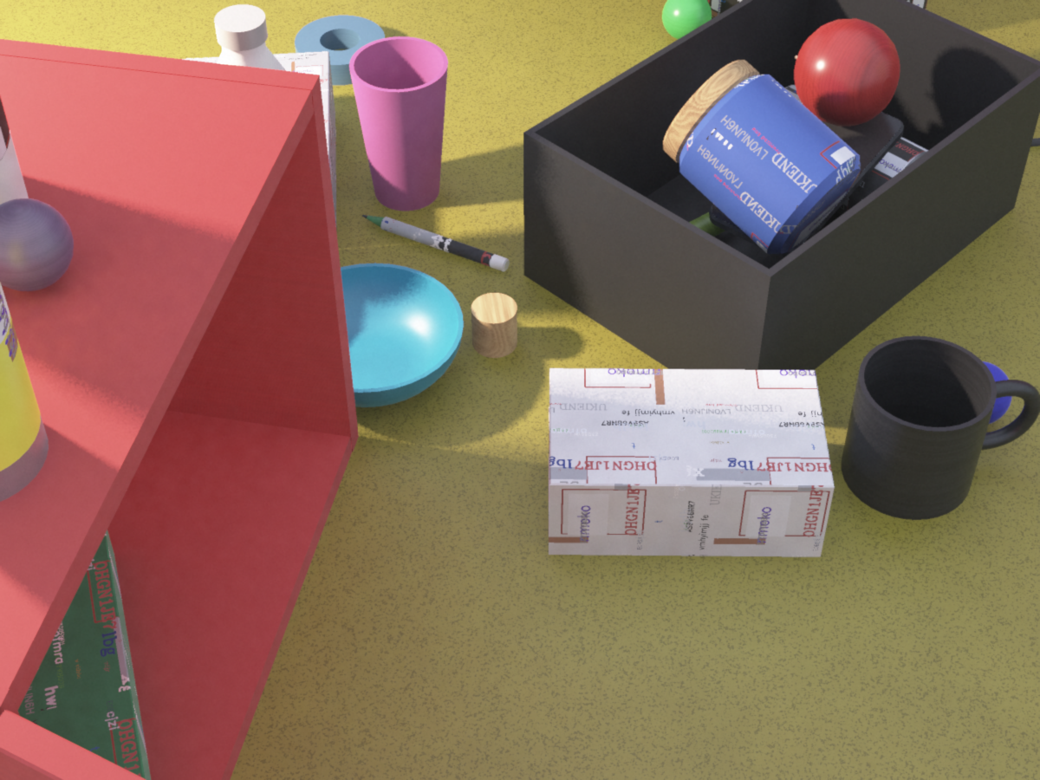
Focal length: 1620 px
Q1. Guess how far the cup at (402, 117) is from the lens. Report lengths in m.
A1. Approximately 1.101 meters

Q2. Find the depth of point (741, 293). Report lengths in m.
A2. Approximately 0.959 meters

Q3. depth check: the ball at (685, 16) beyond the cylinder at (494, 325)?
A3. Yes

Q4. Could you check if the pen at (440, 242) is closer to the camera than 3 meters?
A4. Yes

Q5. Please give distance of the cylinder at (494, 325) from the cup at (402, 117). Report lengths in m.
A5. Approximately 0.169 meters

